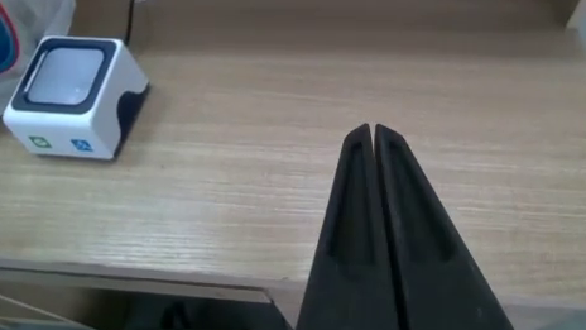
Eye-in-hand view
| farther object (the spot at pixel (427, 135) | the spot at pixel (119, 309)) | The spot at pixel (119, 309) |
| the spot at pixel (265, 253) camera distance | 35 cm |
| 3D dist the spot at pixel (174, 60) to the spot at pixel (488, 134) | 35 cm |
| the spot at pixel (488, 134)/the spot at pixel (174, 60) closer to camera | The spot at pixel (488, 134) |
